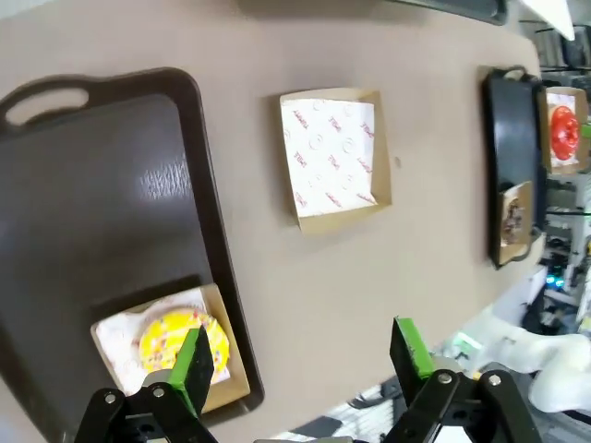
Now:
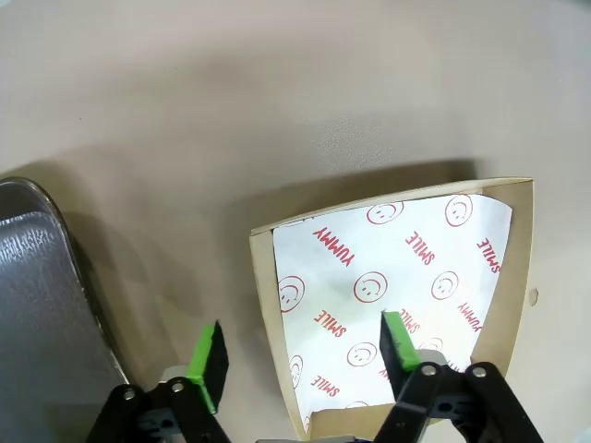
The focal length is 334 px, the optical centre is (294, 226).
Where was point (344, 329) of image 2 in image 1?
[306, 164]
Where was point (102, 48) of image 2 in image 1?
[203, 26]
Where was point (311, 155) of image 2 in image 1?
[290, 82]
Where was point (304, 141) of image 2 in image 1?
[287, 77]
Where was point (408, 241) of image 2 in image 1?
[329, 120]
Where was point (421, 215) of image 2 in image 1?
[334, 109]
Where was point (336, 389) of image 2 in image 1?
[305, 202]
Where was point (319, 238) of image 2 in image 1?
[295, 114]
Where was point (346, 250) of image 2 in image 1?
[305, 122]
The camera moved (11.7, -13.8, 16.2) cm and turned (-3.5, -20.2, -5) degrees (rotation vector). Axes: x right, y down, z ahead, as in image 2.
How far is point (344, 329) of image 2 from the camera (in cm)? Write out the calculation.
In image 1: (306, 164)
Lens distortion: small
Corrected for the turn = (306, 164) rotated by (3.5, 20.2, 5) degrees = (439, 143)
Parallax in y = 143 - 329 = -186 px
Pixels from centre = 143 - 226 = -83 px
Depth = (focal length × move down - pixels from centre × move ahead) / parallax = (334 × (-13.8) - (-83) × 16.2) / (-186) = (-4609.2 - (-1344.6)) / (-186) = -3264.6 / (-186) = 17.6 cm
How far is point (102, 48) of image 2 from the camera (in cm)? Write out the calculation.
In image 1: (203, 26)
Lens distortion: too large to triangulate
Depth ≈ 12.0 cm
